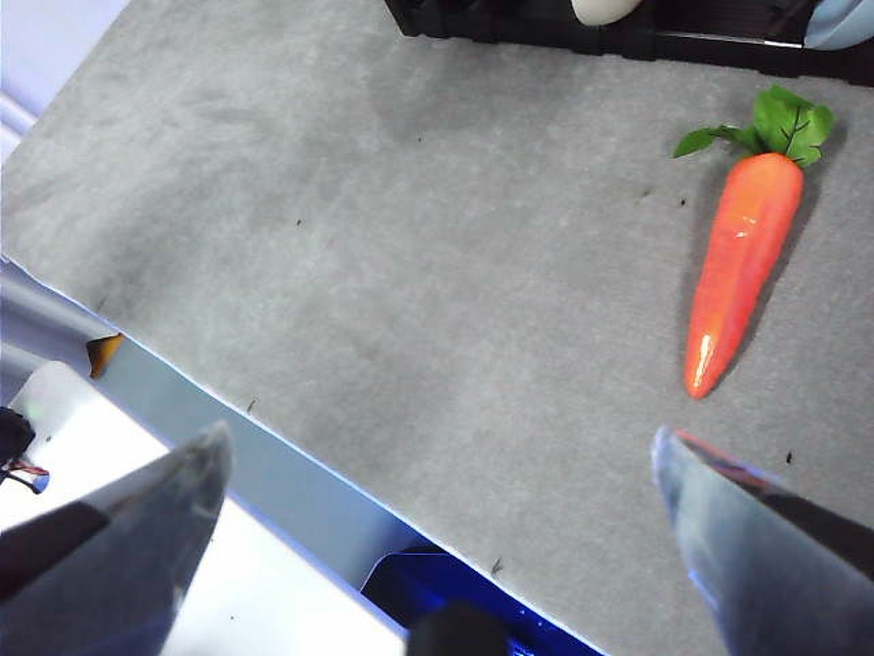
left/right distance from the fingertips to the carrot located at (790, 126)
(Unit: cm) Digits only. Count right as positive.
19.4
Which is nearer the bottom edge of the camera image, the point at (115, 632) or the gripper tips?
the point at (115, 632)
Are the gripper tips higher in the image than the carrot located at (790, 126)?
no
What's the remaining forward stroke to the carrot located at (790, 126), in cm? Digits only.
25.1
